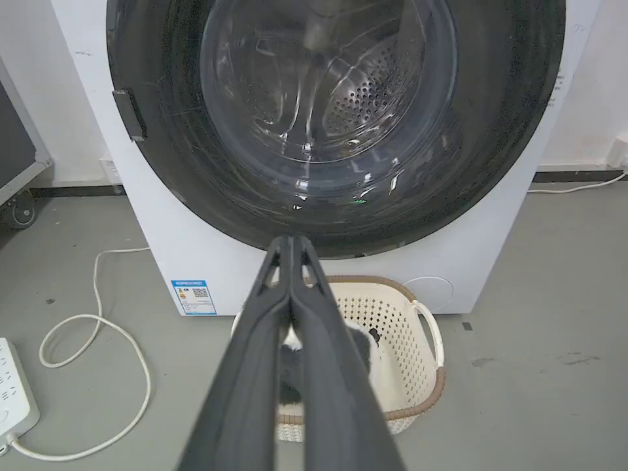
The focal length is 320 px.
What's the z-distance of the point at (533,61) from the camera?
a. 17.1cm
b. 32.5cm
b.
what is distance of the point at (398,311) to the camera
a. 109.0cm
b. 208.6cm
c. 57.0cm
c.
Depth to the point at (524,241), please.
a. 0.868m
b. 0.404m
a.
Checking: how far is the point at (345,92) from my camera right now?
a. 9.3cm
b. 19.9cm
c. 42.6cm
c.
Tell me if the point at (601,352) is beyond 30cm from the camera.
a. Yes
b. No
a.
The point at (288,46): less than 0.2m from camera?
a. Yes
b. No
b.
